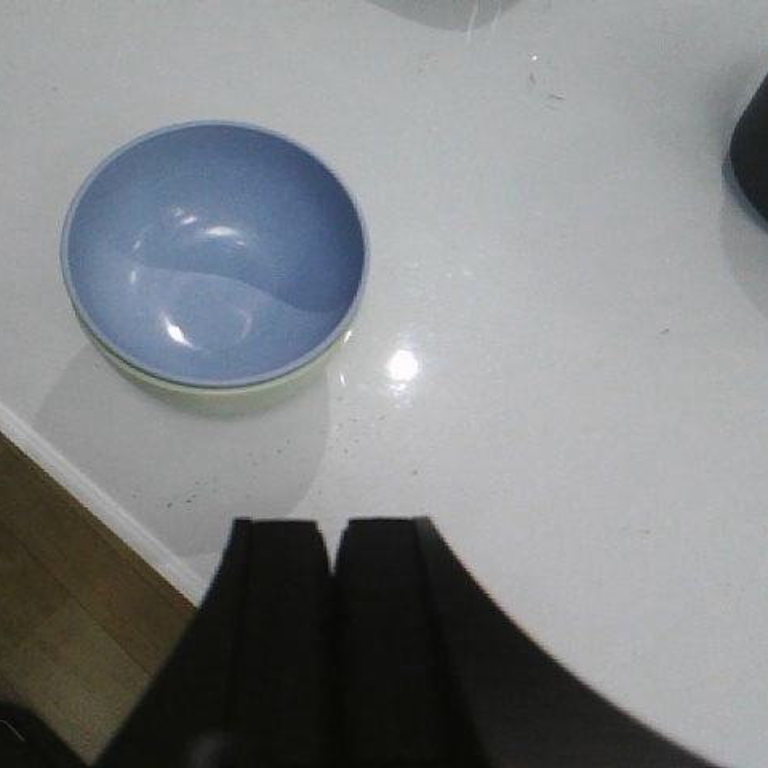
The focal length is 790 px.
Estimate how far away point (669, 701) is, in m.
0.33
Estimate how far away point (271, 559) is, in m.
0.10
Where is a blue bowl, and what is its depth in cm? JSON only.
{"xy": [215, 247], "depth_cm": 40.6}
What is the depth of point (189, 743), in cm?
7.1
